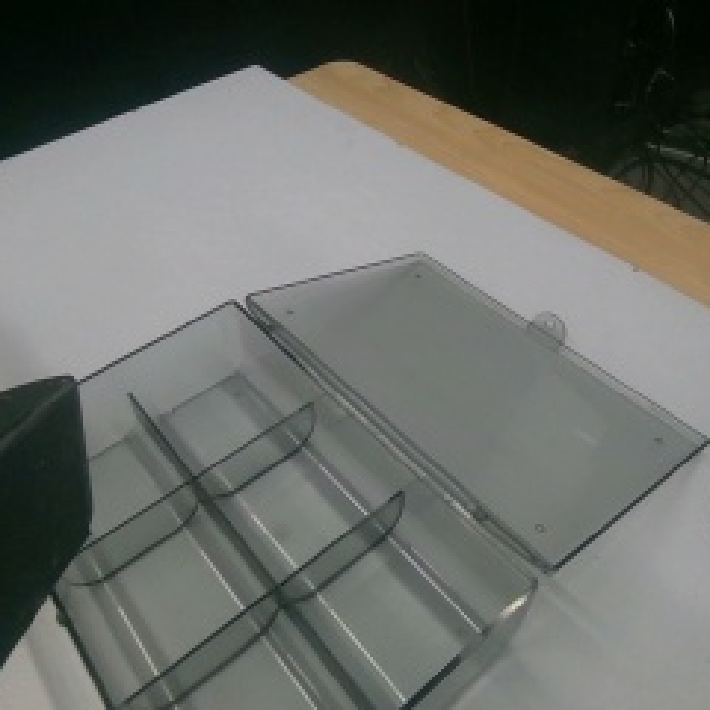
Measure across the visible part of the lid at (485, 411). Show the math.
True span ≈ 20.7 cm
Edges: (292, 286), (629, 505)
Apparent span = √((629 − 292)² + (505 − 286)²) = 402 px
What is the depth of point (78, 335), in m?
0.357
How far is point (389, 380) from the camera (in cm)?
32.1
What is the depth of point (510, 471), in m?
0.281
